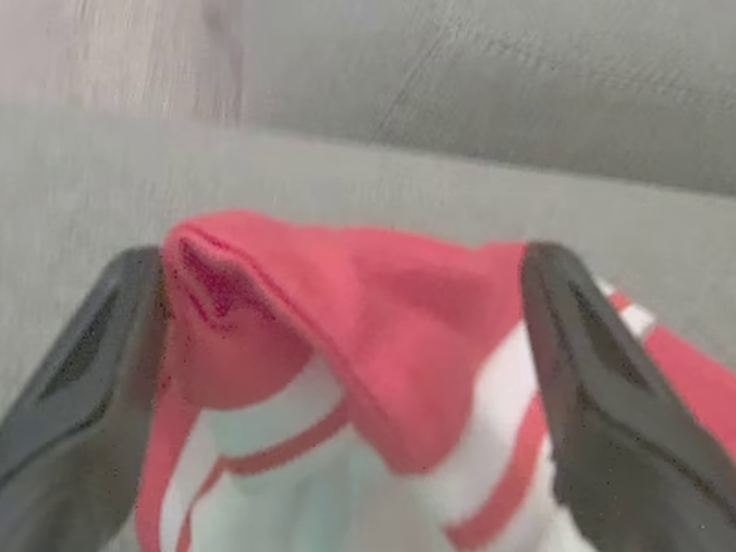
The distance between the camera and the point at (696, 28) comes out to 43.5 centimeters.
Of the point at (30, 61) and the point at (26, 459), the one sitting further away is the point at (30, 61).
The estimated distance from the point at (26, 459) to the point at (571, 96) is 37.3 centimeters.
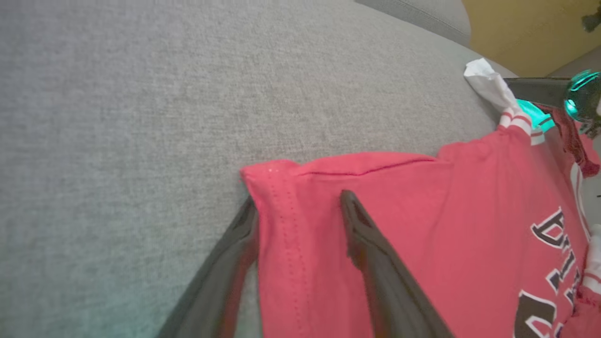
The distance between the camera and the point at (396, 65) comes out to 18.4 centimeters.
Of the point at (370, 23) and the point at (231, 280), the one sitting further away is the point at (370, 23).
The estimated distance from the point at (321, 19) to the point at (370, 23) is 6.0 centimeters.
